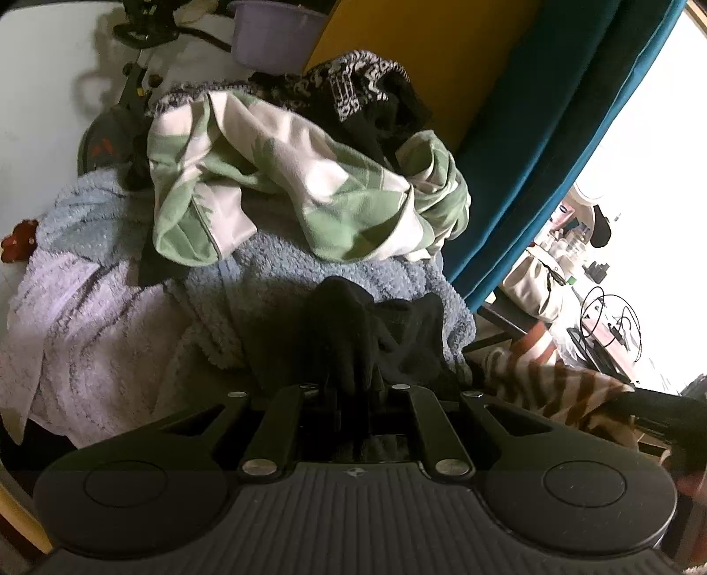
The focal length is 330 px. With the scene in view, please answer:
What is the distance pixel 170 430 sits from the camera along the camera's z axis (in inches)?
2.65

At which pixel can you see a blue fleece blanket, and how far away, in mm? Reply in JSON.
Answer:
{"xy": [283, 274], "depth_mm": 229}

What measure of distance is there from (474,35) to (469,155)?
18.2cm

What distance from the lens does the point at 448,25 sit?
0.331 meters

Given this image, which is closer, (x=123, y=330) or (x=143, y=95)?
(x=123, y=330)

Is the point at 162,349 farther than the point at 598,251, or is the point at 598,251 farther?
the point at 598,251

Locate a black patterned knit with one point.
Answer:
[358, 88]

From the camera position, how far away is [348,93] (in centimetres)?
25.0

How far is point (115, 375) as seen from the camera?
204 millimetres

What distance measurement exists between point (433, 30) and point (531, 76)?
15.6 centimetres

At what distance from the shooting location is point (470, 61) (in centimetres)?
34.2

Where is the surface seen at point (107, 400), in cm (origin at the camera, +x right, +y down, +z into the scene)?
(-20.3, 9.0, 19.9)

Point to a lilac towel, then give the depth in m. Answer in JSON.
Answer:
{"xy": [84, 327], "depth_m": 0.203}

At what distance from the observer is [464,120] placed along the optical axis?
1.242 ft

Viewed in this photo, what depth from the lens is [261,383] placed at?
0.698 feet

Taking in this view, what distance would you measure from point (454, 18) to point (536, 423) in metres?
0.492

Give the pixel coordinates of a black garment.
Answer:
[354, 327]

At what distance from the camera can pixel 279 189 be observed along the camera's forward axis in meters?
0.221

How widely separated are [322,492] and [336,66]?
296mm

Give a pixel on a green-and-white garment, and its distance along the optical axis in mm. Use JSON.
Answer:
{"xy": [318, 183], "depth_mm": 201}

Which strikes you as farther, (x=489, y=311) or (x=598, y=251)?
(x=598, y=251)

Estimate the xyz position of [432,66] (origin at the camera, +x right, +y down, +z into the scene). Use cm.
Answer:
(10.6, -30.9, 36.6)
